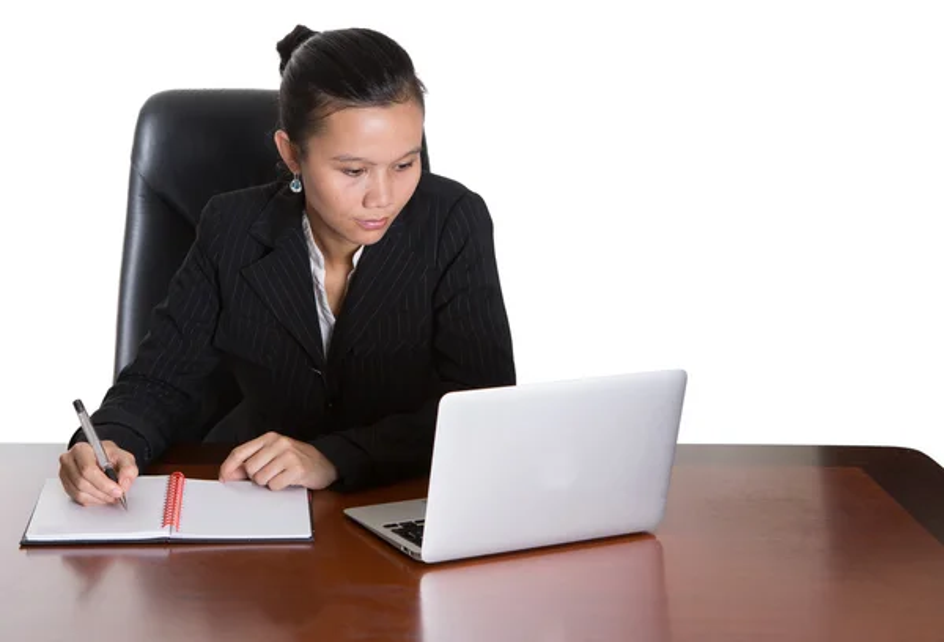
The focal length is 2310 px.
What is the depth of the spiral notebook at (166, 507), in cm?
280.1
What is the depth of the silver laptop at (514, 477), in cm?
267.7
